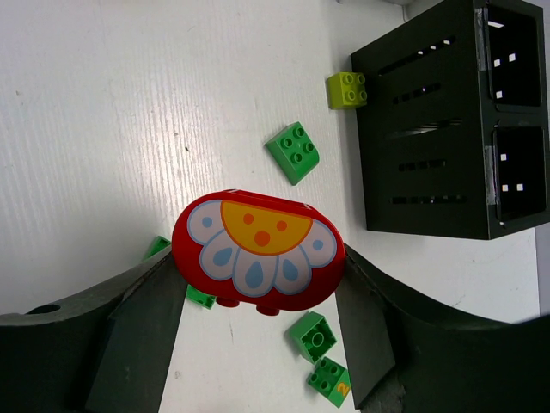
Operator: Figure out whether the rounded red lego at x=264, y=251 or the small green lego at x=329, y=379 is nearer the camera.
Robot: The rounded red lego
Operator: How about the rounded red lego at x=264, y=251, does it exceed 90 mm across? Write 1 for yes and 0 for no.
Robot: 0
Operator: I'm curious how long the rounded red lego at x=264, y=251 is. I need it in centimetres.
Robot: About 6.3 cm
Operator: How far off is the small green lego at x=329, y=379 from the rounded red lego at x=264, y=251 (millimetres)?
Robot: About 244 mm
